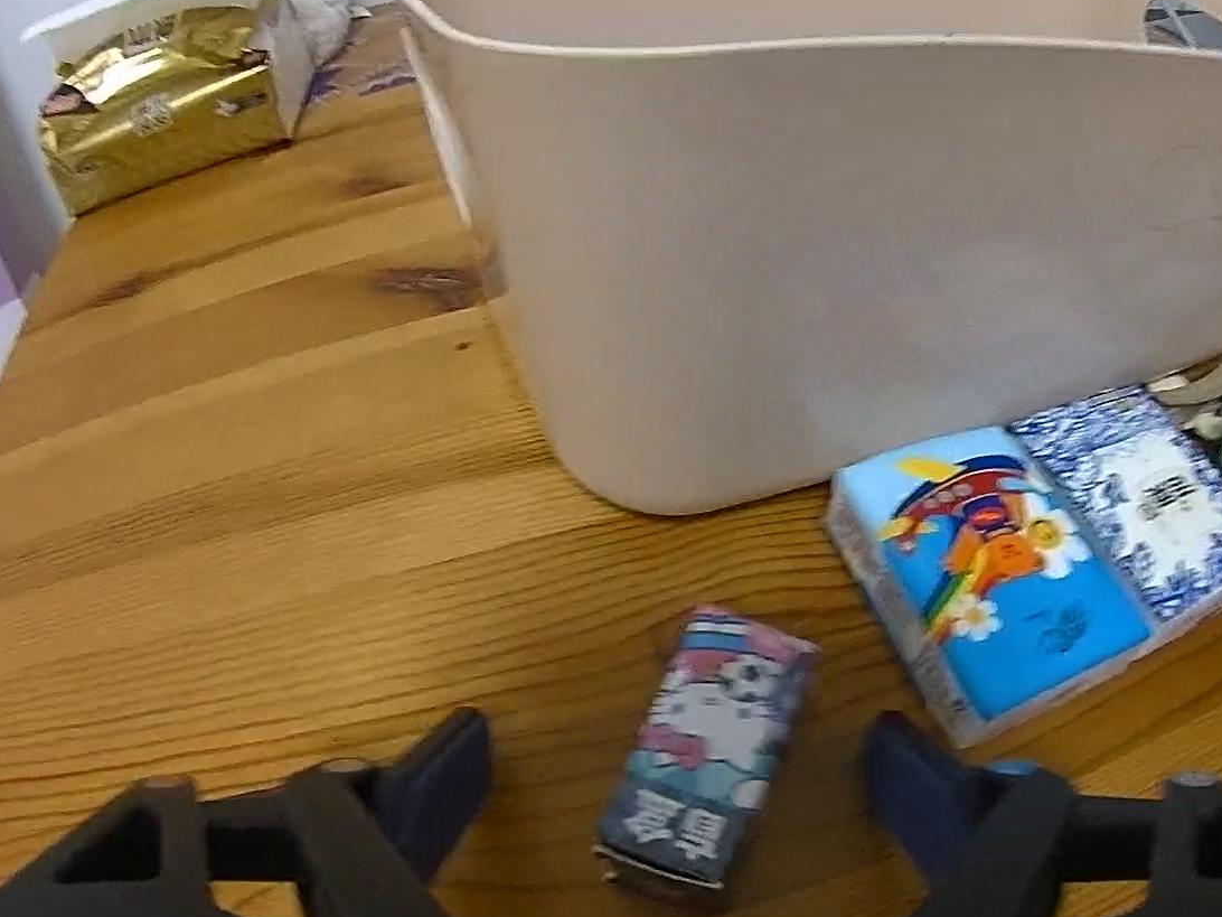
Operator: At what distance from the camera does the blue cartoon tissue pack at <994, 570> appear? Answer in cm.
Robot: 16.3 centimetres.
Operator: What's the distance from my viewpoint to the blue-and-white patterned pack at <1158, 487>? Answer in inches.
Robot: 6.9 inches.
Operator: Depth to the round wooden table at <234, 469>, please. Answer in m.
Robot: 0.215 metres.
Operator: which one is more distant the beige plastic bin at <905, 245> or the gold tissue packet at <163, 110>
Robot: The gold tissue packet.
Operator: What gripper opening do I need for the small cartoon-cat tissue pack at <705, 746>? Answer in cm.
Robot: 2.4 centimetres.
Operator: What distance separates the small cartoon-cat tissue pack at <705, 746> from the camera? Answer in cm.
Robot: 14.1 centimetres.
